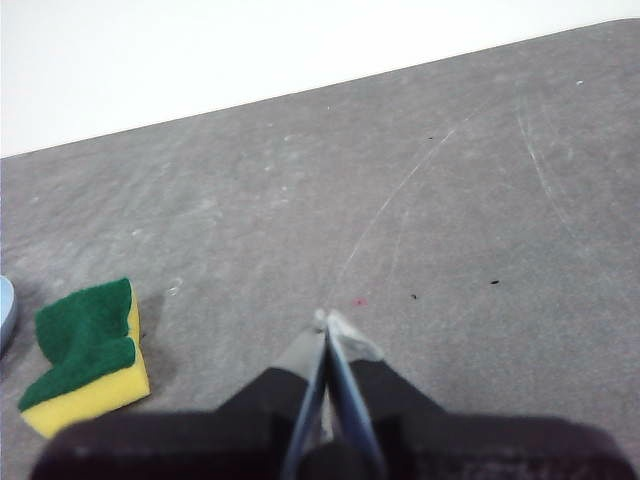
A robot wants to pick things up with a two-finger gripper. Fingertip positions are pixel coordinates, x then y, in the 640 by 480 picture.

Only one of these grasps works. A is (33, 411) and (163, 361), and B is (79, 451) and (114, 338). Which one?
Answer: A

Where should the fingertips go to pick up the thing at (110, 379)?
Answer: [[32, 374], [158, 316]]

